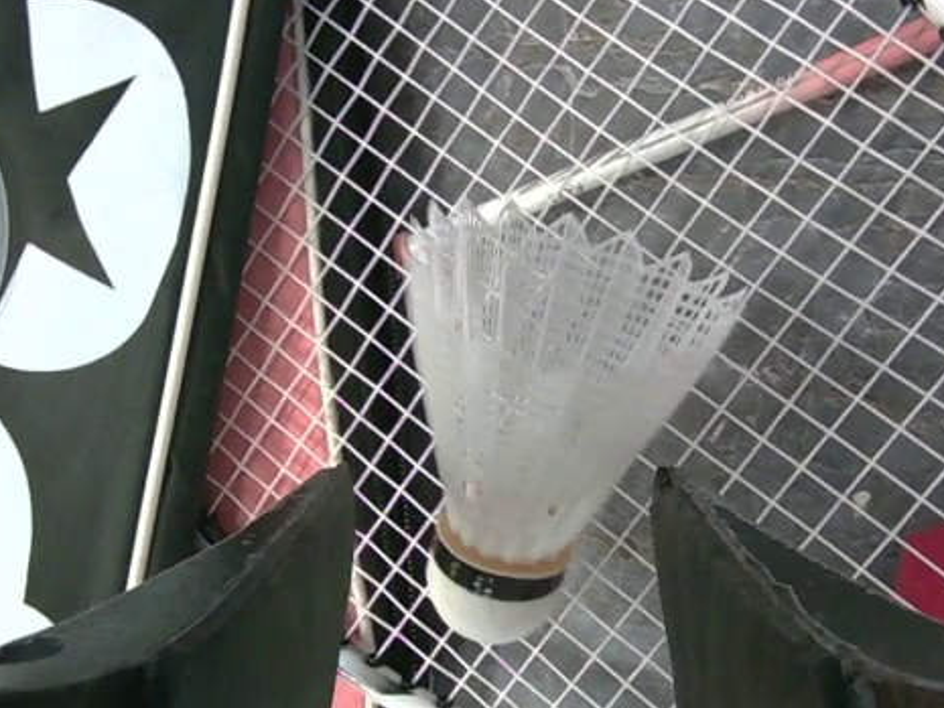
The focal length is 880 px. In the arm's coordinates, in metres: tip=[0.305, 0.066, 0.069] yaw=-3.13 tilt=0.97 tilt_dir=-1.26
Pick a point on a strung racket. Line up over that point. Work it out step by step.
Strung racket: at (709, 74)
Spot straight below the gripper: (502, 484)
Gap right in the picture ~ 0.026 m
Gap up in the picture ~ 0.084 m
Picture right, in the arm's axes = (cos(yaw), sin(yaw)) = (cos(-3.13), sin(-3.13)) = (-1.000, -0.012)
Picture up, in the arm's axes = (-sin(yaw), cos(yaw)) = (0.012, -1.000)
Move = gap right * picture right + gap up * picture up = 0.026 * (-1.000, -0.012) + 0.084 * (0.012, -1.000) = (-0.025, -0.084) m
Target = tip + move = (0.305, 0.066) + (-0.025, -0.084) = (0.280, -0.018) m
Distance to move = sqrt((-0.025)**2 + (-0.084)**2) = 0.088 m
Lined up to begin with (within 0.02 m)? 0.088 >= 0.02, so no
